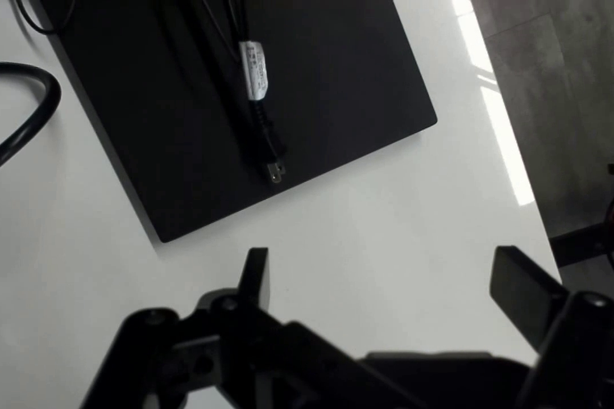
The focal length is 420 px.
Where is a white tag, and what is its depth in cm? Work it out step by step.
Location: (249, 47)
Endpoints: (249, 40), (259, 100)
Apparent span = sqrt((259 - 249)**2 + (100 - 40)**2) = 61 px
Physical span ~ 3.6 cm
Distance from the camera = focal length * physical span / apparent span = 420 * 3.6 / 61 = 24.8 cm
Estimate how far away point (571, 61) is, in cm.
123.5
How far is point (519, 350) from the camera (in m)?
0.356
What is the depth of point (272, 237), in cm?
32.8
